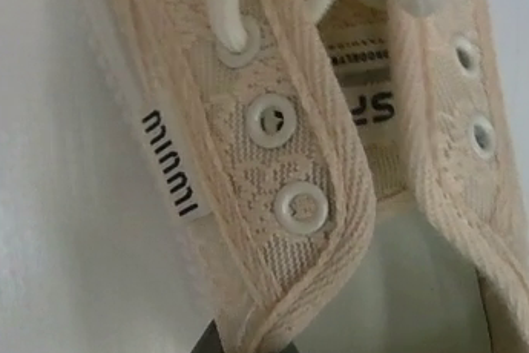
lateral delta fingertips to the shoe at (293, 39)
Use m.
Best guess: 0.010 metres to the right.
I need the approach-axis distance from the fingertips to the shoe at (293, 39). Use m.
The shoe at (293, 39) is 0.023 metres ahead.
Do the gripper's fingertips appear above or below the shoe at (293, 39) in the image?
In the image, the gripper's fingertips are below the shoe at (293, 39).
